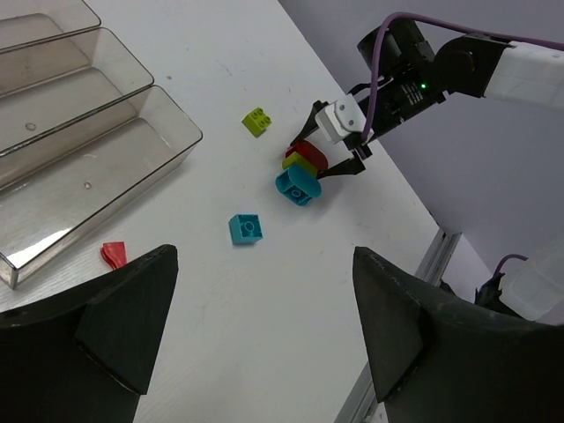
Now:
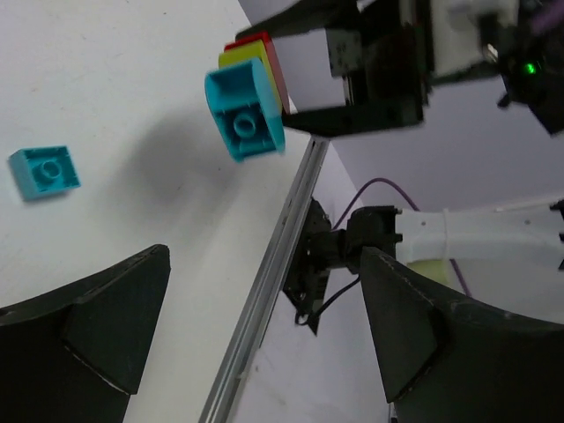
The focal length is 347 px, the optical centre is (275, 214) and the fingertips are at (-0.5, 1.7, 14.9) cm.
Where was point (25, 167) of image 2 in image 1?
[238, 225]
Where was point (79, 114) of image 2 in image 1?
[265, 197]
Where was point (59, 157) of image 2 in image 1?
[253, 220]
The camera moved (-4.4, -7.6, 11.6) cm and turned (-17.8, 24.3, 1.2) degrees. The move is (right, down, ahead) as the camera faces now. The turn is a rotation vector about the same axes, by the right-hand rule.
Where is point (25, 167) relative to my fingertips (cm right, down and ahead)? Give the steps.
In image 1: (238, 225)
Lens distortion: small
Corrected for the turn = (238, 225) rotated by (17.8, -24.3, -1.2) degrees = (64, 108)
Disparity in y = 108 - 167 = -59 px
Pixels from centre = 108 - 214 = -106 px
Depth = (focal length * move down - pixels from centre * move ahead) / disparity = (347 * (-7.6) - (-106) * 11.6) / (-59) = (-2637.2 - (-1229.6)) / (-59) = -1407.6 / (-59) = 23.9 cm
Right of the camera: about -17.4 cm
Down from the camera: about -3.3 cm
Offset = (right, down, depth) - fingertips = (-17.4, -3.3, 23.9) - (-0.5, 1.7, 14.9) = (-16.9, -5.0, 9.0) cm
Would the fingertips close on that exact spot? no
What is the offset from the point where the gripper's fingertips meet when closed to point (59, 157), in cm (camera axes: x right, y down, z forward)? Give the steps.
In image 1: (253, 220)
Lens distortion: small
Corrected for the turn = (253, 220) rotated by (17.8, -24.3, -1.2) degrees = (83, 103)
Disparity in y = 103 - 157 = -54 px
Pixels from centre = 103 - 214 = -111 px
Depth = (focal length * move down - pixels from centre * move ahead) / disparity = (347 * (-7.6) - (-111) * 11.6) / (-54) = (-2637.2 - (-1287.6)) / (-54) = -1349.6 / (-54) = 25.0 cm
Right of the camera: about -15.8 cm
Down from the camera: about -4.2 cm
Offset = (right, down, depth) - fingertips = (-15.8, -4.2, 25.0) - (-0.5, 1.7, 14.9) = (-15.3, -5.9, 10.1) cm
Would the fingertips close on that exact spot? no
